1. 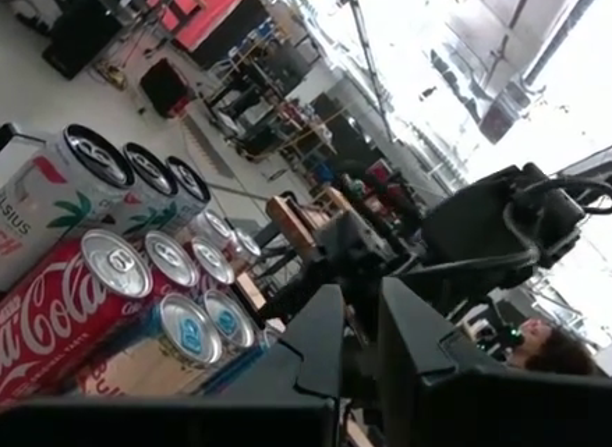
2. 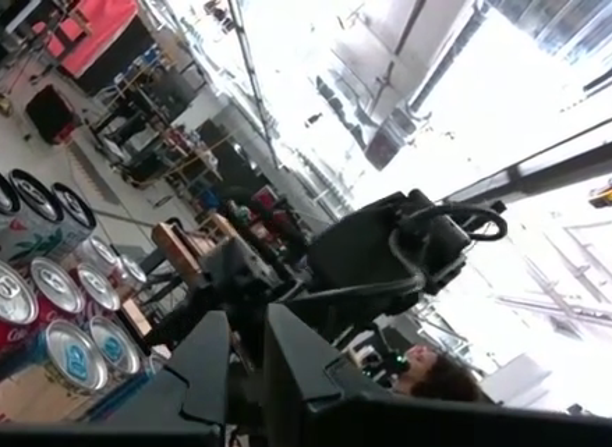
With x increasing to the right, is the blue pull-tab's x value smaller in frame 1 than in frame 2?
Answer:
no
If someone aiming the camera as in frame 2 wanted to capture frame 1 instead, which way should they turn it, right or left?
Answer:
left
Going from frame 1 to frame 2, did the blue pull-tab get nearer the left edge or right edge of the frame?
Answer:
left edge
